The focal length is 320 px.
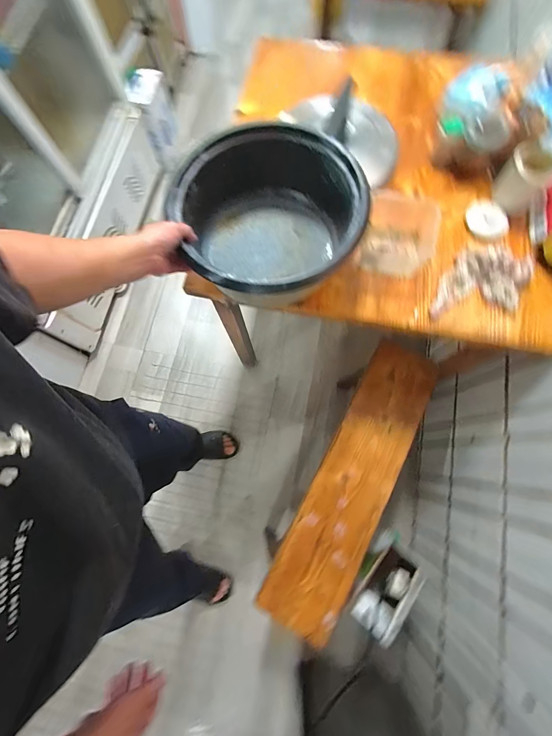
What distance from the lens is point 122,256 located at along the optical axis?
447 millimetres

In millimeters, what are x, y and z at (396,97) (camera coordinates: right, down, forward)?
(302, -679, 797)

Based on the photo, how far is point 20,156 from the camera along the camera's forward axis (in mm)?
1005

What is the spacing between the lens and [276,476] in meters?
1.194

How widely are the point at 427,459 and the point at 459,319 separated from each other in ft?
2.087

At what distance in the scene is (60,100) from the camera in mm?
1333

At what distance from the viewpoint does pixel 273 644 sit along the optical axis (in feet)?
3.817

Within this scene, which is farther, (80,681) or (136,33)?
(136,33)

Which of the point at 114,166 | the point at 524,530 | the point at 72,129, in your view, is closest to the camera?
the point at 524,530

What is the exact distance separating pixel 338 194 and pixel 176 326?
0.946 meters

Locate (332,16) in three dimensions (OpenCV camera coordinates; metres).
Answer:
(0.303, -1.885, 1.700)

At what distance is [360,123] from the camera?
2.388ft

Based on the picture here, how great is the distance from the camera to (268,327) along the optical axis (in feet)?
4.539

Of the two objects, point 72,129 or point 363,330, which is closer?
point 363,330

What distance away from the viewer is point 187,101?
5.527 feet

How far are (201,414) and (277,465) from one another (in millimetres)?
367

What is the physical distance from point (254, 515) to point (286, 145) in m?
1.126

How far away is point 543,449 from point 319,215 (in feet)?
2.229

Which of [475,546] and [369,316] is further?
[475,546]

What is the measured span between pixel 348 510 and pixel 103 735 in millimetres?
608

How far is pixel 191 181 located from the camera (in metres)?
0.600

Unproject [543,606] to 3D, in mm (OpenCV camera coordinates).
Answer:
(483, 430, 572)

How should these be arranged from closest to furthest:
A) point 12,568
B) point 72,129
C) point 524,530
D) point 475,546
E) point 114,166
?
point 12,568 → point 524,530 → point 475,546 → point 114,166 → point 72,129
